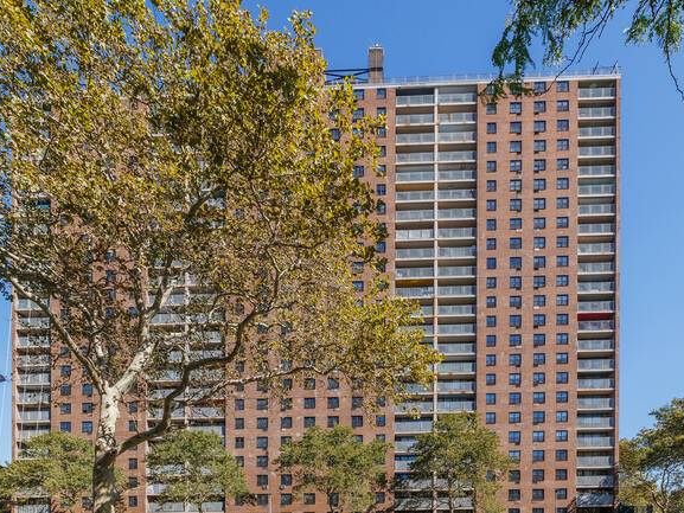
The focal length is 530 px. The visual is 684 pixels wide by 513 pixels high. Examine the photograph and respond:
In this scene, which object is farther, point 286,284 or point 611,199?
point 611,199

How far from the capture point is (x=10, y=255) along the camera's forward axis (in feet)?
42.8

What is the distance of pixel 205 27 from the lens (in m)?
12.3

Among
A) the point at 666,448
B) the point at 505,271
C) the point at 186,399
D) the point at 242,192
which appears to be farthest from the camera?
the point at 505,271

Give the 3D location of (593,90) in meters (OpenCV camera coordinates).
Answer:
(32.56, -21.51, 69.36)

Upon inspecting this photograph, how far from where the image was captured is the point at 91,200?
12730mm

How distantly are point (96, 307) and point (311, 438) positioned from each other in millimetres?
42083

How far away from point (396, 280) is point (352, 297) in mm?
50859

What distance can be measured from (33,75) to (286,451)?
161 feet

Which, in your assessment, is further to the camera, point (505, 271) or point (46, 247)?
point (505, 271)

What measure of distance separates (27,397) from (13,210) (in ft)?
208

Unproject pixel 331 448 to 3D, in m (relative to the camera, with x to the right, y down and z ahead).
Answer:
(-1.04, 18.76, 52.22)

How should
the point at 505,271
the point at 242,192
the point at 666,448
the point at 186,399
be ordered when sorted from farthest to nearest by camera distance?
the point at 505,271 → the point at 666,448 → the point at 186,399 → the point at 242,192

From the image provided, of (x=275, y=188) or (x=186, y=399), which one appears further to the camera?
(x=186, y=399)

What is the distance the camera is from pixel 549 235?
6734 centimetres

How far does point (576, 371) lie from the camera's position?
211ft

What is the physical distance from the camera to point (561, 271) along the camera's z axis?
218 ft

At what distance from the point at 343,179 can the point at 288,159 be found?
4.49ft

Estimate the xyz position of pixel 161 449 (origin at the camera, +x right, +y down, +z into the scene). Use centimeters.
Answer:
(-1739, 1865, 5154)

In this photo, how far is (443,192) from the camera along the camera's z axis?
227ft

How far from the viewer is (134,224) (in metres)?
13.9

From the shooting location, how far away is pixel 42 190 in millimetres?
13038

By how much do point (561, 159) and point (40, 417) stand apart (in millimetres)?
73374
